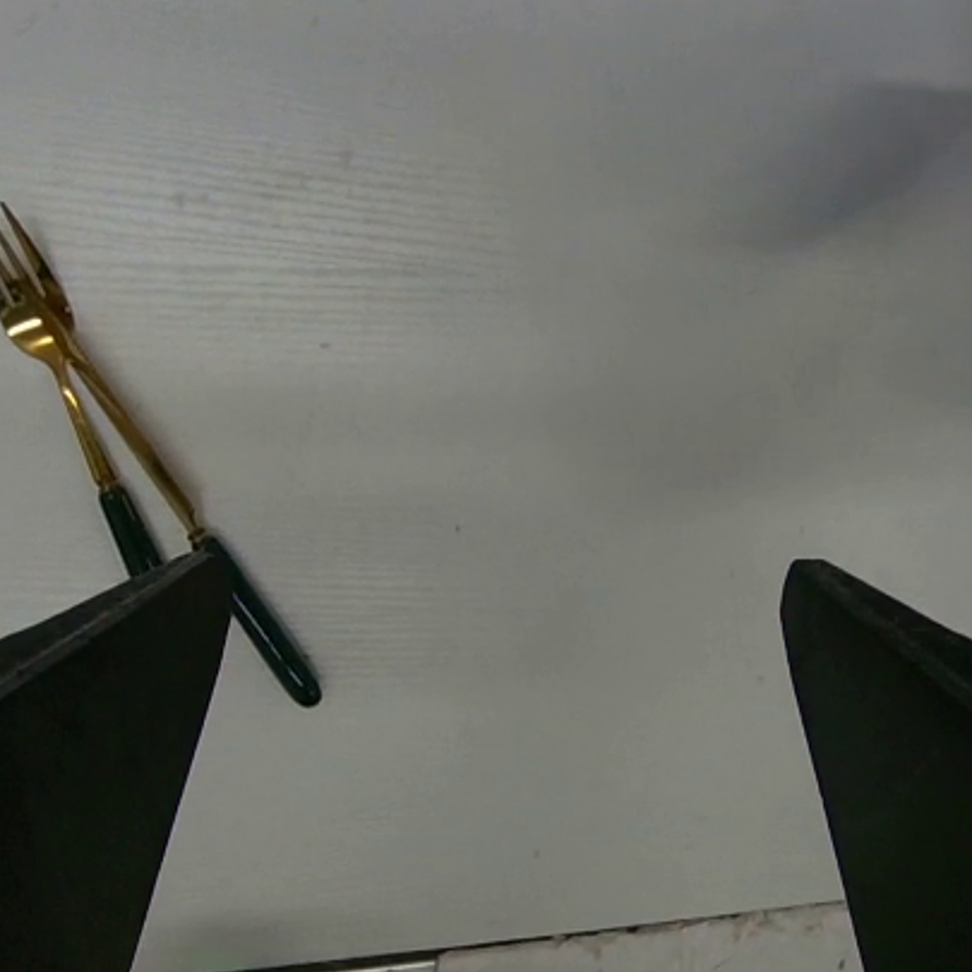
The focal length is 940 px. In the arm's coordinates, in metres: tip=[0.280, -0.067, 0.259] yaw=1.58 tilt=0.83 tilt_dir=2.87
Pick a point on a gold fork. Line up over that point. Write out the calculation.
Gold fork: at (39, 289)
Spot straight below the gripper: (354, 450)
Gap right in the image ≈ -0.114 m
Gap up in the image ≈ 0.061 m
Image right, in the arm's axes = (cos(yaw), sin(yaw)) = (cos(1.58), sin(1.58)) = (-0.009, 1.000)
Image up, in the arm's axes = (-sin(yaw), cos(yaw)) = (-1.000, -0.009)
Move = gap right * image right + gap up * image up = -0.114 * (-0.009, 1.000) + 0.061 * (-1.000, -0.009) = (-0.060, -0.115) m
Target = tip + move = (0.280, -0.067) + (-0.060, -0.115) = (0.220, -0.182) m
Length of the move = sqrt((-0.060)^2 + (-0.115)^2) = 0.130 m
Lined up already (within 0.02 m)? 0.130 >= 0.02, so no
